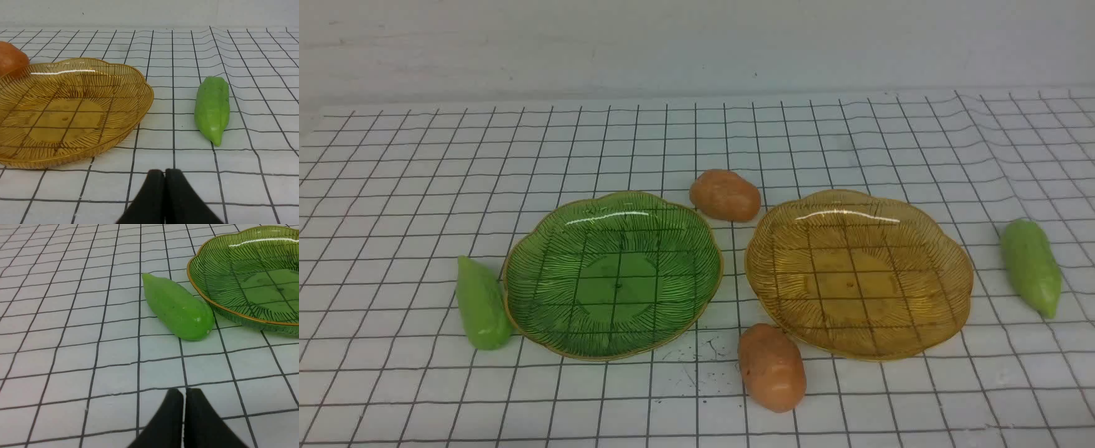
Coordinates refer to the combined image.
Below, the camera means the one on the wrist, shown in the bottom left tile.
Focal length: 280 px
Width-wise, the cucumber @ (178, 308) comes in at 48 mm.
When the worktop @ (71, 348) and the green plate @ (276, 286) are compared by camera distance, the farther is the green plate.
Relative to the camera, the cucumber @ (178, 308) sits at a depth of 305 mm.
